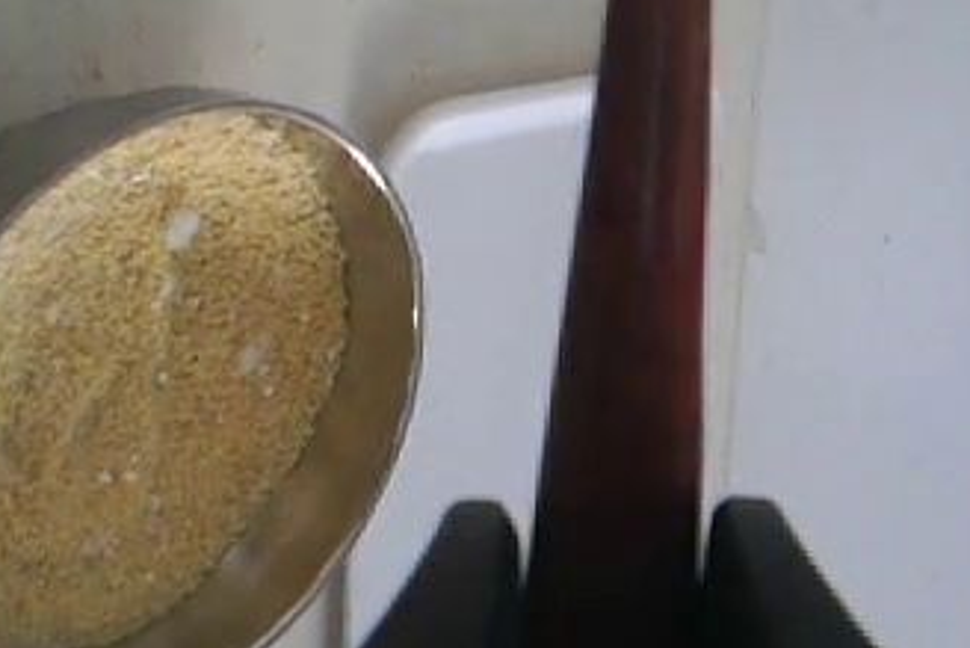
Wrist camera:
How much space is there between your fingertips and the wooden spoon? Report lengths in inches.
Answer: 0.6 inches
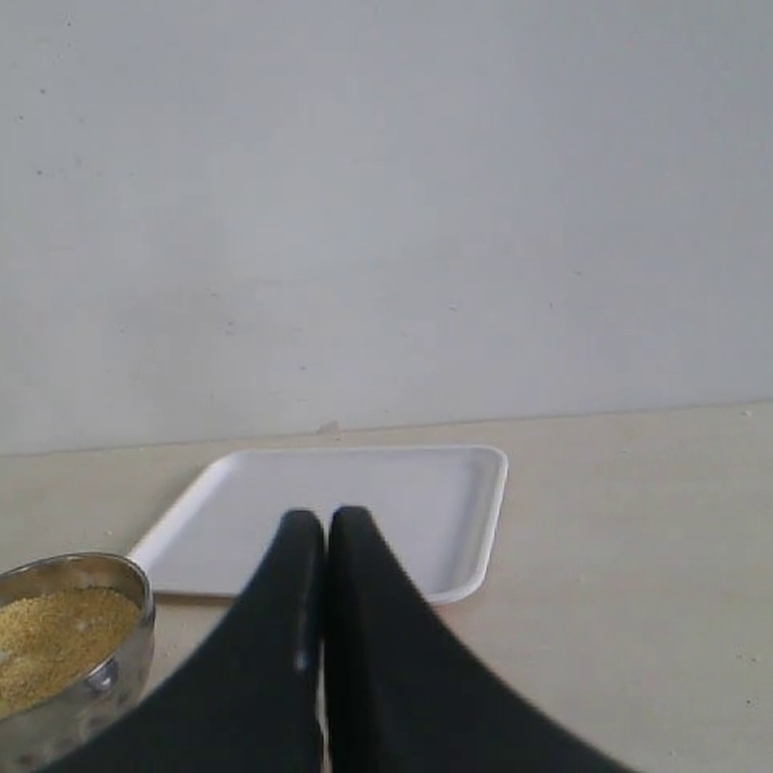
How much space is there between your fingertips and the bowl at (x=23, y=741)? Report lengths in inches.
Answer: 12.8 inches
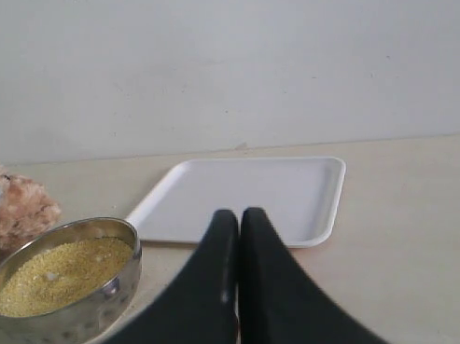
How much space is there between your fingertips and the bowl at (x=68, y=326)? Report lengths in inches.
Answer: 12.7 inches
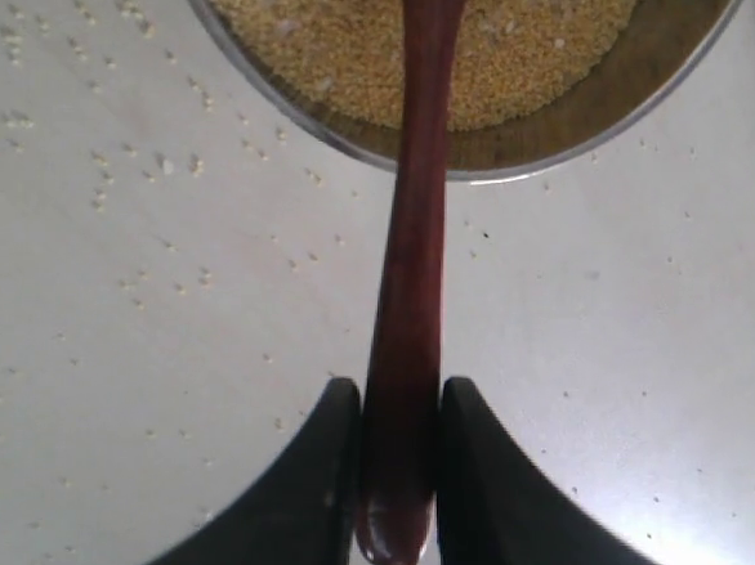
How much space is there between your fingertips and the bowl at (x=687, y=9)? Report lengths in inches.
Answer: 4.8 inches
